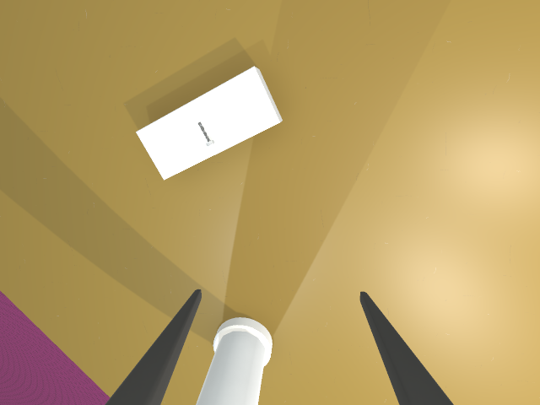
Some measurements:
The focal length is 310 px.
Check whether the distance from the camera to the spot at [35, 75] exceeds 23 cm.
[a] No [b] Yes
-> [b] Yes
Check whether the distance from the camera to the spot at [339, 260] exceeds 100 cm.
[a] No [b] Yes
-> [a] No
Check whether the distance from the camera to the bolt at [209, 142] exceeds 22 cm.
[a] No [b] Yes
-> [b] Yes
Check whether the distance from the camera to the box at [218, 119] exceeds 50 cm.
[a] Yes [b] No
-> [b] No
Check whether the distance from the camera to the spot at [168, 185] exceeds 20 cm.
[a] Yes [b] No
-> [a] Yes
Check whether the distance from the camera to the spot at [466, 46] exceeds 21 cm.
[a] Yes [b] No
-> [a] Yes
